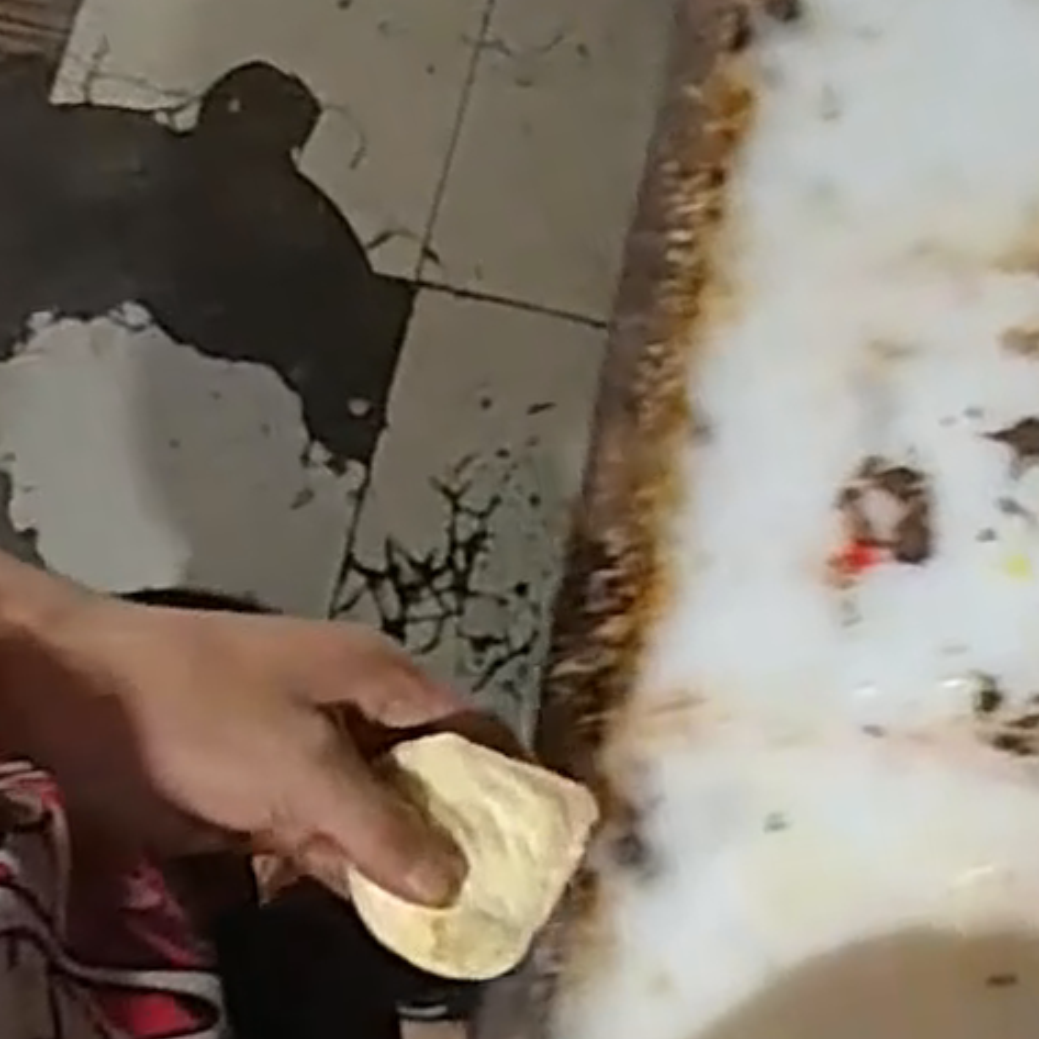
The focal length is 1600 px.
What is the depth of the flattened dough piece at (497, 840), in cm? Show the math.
Edge pixels: (504, 754), (421, 971)
True size ≈ 6.3 cm
Size in the image = √((504 - 421)² + (971 - 754)²) = 232 px
Depth = focal length · true size / size in the image = 1600 · 6.3 / 232 = 43.4 cm
